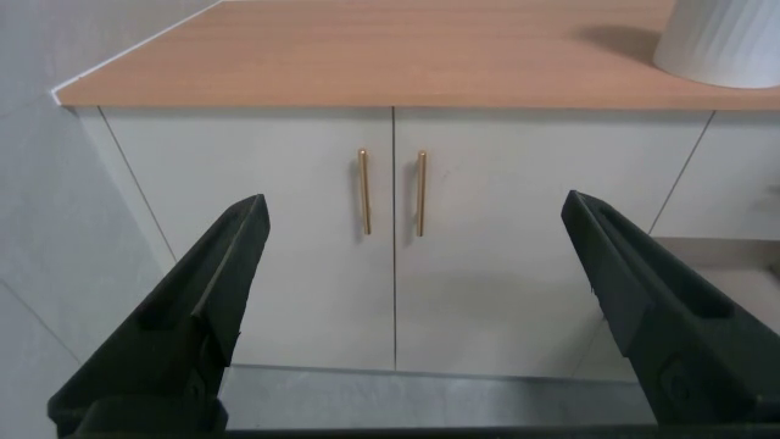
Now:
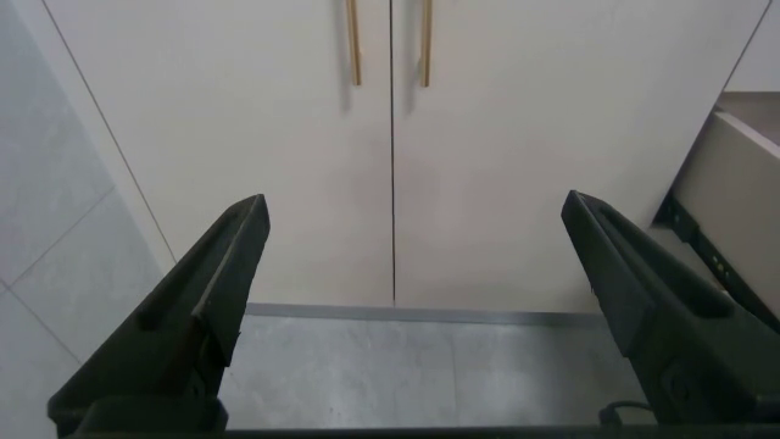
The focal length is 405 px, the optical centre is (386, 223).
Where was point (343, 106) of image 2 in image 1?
[356, 240]
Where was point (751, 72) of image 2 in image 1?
[668, 227]
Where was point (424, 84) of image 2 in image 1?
[419, 234]
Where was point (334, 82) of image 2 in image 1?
[349, 226]
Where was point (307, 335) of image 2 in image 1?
[320, 388]
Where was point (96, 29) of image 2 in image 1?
[169, 191]
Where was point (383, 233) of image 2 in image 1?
[386, 320]
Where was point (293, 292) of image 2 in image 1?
[310, 358]
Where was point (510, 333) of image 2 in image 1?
[494, 388]
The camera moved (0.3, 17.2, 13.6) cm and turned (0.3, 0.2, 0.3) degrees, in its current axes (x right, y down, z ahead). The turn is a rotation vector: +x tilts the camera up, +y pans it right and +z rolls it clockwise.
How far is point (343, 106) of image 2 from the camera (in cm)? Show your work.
Same point in image 1: (356, 240)
Lens distortion: small
With the camera's turn undone = (356, 240) rotated by (-0.3, -0.2, -0.3) degrees = (355, 242)
Shift in y = 242 - 106 = 136 px
Pixels from centre = 242 - 223 = 19 px
Depth = (focal length * move down - pixels from centre * move ahead) / shift = (405 * 17.2 - 19 * 13.6) / 136 = (6966 - 258.4) / 136 = 6707.6 / 136 = 49.3 cm
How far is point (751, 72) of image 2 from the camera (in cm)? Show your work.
Same point in image 1: (668, 227)
Lens distortion: small
With the camera's turn undone = (668, 227) rotated by (-0.3, -0.2, -0.3) degrees = (666, 228)
Shift in y = 228 - 72 = 156 px
Pixels from centre = 228 - 223 = 5 px
Depth = (focal length * move down - pixels from centre * move ahead) / shift = (405 * 17.2 - 5 * 13.6) / 156 = (6966 - 68) / 156 = 6898 / 156 = 44.2 cm
